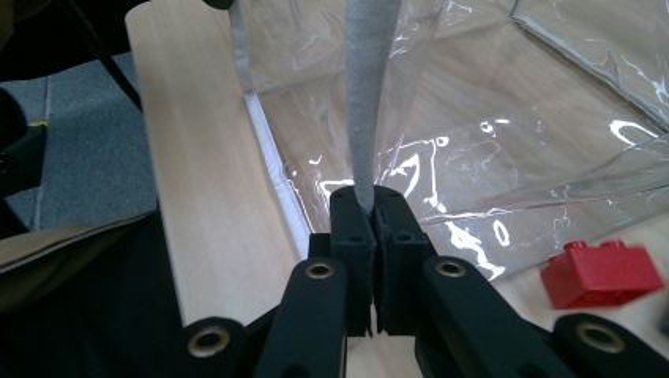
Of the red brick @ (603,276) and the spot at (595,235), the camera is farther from the spot at (595,235).
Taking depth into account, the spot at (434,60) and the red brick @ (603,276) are 19.6 centimeters apart.
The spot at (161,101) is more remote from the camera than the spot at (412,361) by 12.2 centimeters.
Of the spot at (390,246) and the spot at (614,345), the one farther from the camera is the spot at (390,246).
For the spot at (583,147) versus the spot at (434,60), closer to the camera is the spot at (583,147).
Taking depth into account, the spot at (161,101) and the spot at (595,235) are 31.6 centimeters apart.
